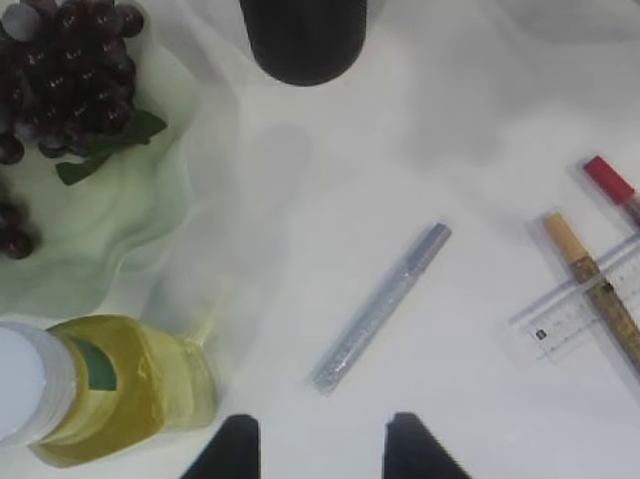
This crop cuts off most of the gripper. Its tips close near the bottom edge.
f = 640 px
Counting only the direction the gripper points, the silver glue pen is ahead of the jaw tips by 10 inches.
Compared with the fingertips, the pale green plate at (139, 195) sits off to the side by 5 inches left.
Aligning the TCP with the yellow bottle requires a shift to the left.
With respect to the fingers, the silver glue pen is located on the right.
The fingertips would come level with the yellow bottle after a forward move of 4 inches.
